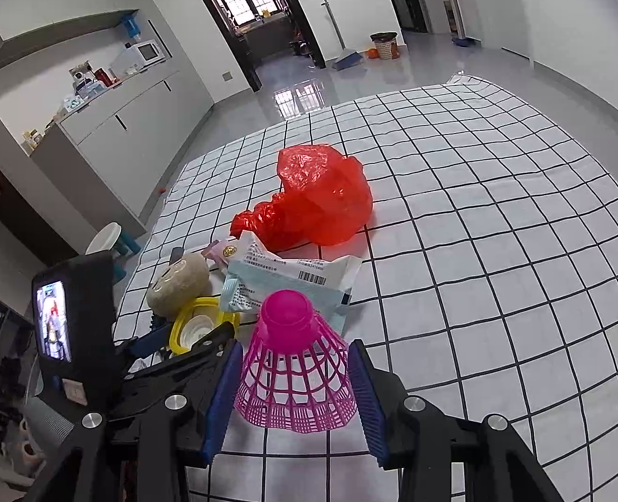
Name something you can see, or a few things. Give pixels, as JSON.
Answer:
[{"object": "pink plastic shuttlecock", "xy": [293, 375]}]

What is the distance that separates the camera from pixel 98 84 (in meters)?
1.204

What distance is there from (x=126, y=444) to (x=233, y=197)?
14.84 inches

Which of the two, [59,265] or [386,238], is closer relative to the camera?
[59,265]

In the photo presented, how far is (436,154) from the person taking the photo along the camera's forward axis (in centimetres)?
32.2

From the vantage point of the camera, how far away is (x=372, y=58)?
2.444 metres

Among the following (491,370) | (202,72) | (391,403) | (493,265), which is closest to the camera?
(391,403)

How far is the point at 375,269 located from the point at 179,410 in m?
0.201

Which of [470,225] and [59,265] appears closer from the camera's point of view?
[59,265]

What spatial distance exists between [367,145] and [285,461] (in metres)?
0.382

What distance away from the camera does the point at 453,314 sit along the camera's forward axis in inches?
7.54

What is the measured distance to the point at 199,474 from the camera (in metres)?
0.162

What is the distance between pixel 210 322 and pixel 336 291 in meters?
0.130

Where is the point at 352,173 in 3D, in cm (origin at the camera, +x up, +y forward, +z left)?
(6.9, 24.8, -3.9)

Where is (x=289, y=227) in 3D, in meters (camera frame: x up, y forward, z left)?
(0.021, 0.260, 0.017)

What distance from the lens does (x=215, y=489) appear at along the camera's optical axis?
15.1 cm

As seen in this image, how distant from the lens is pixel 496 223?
0.229 meters

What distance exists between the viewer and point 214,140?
2.039 meters
